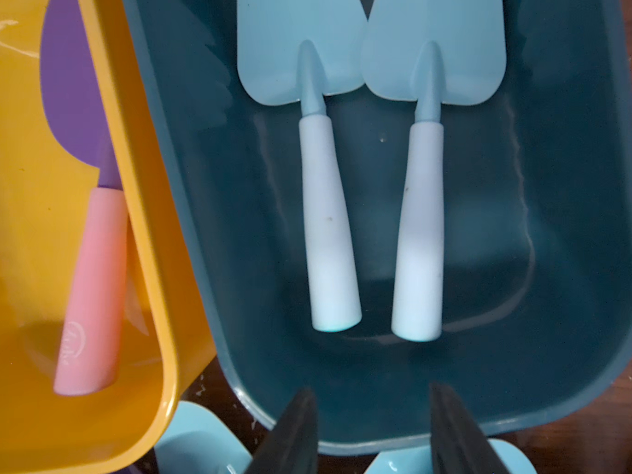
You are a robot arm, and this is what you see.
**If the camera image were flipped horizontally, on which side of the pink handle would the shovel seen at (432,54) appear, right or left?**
Left.

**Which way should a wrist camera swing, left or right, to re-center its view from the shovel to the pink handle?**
Left.

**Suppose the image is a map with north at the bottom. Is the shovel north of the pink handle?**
No.

